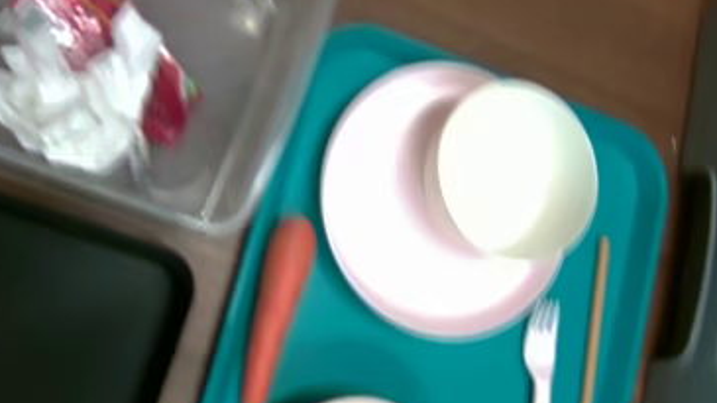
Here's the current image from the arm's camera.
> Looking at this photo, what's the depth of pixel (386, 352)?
Approximately 17.2 in.
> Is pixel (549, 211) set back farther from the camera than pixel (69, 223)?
Yep.
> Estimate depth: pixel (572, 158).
Approximately 17.5 in.
